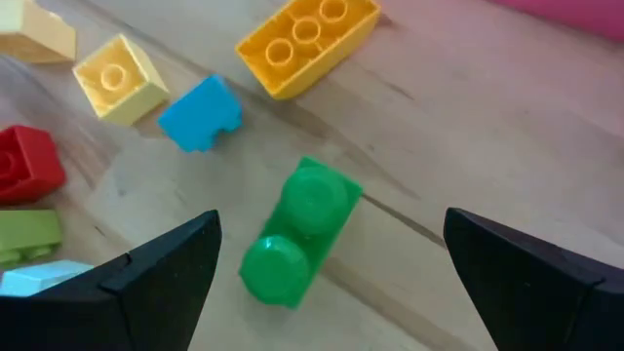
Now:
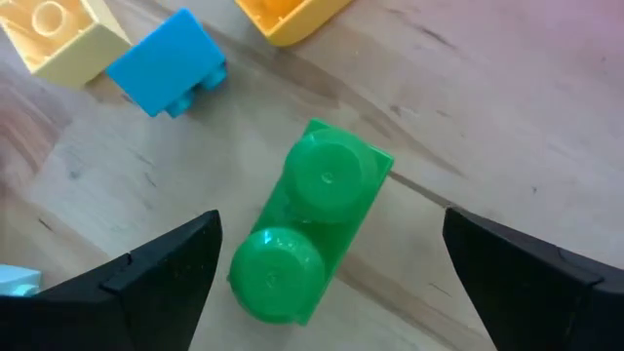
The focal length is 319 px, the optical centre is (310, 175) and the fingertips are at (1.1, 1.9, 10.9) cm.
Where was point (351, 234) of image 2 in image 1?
[329, 242]
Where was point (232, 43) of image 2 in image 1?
[248, 92]
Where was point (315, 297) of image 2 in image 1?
[302, 288]
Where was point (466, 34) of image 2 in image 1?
[425, 90]
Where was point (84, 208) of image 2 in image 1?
[129, 218]
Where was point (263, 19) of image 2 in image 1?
[270, 83]
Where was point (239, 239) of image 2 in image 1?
[248, 244]
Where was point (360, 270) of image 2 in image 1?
[340, 271]
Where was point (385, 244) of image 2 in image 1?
[360, 251]
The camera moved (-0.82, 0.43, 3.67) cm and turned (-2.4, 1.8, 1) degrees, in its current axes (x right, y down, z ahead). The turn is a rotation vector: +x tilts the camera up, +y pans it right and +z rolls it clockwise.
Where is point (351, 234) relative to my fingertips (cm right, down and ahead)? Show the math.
Same point in image 1: (329, 242)
Lens distortion: small
Corrected for the turn = (329, 242) rotated by (2.4, -1.8, -1) degrees = (320, 228)
Disparity in x = 320 - 351 = -31 px
Pixels from centre = 320 - 310 = 10 px
Depth = (focal length * move right - pixels from centre * move ahead) / disparity = (319 * (-0.82) - 10 * 3.67) / (-31) = (-261.58 - 36.7) / (-31) = -298.28 / (-31) = 9.6 cm
Right of the camera = (x - centre x) * depth / focal length = (351 - 310) * 9.6 / 319 = 1.2 cm
Down from the camera = (y - centre y) * depth / focal length = (234 - 175) * 9.6 / 319 = 1.8 cm
From the fingertips = (right, down, depth) - fingertips = (1.2, 1.8, 9.6) - (1.1, 1.9, 10.9) = (0.1, -0.1, -1.3) cm
Would closing now pinch that exact spot? yes
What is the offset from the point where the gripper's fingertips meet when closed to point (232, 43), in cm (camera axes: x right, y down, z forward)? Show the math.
Same point in image 1: (248, 92)
Lens distortion: small
Corrected for the turn = (248, 92) rotated by (2.4, -1.8, -1) degrees = (235, 78)
Disparity in y = 78 - 43 = 35 px
Pixels from centre = 78 - 175 = -97 px
Depth = (focal length * move down - pixels from centre * move ahead) / disparity = (319 * 0.43 - (-97) * 3.67) / 35 = (137.17 - (-355.99)) / 35 = 493.16 / 35 = 14.1 cm
Right of the camera = (x - centre x) * depth / focal length = (232 - 310) * 14.1 / 319 = -3.4 cm
Down from the camera = (y - centre y) * depth / focal length = (43 - 175) * 14.1 / 319 = -5.8 cm
From the fingertips = (right, down, depth) - fingertips = (-3.4, -5.8, 14.1) - (1.1, 1.9, 10.9) = (-4.5, -7.7, 3.2) cm
Would closing now pinch that exact spot? no
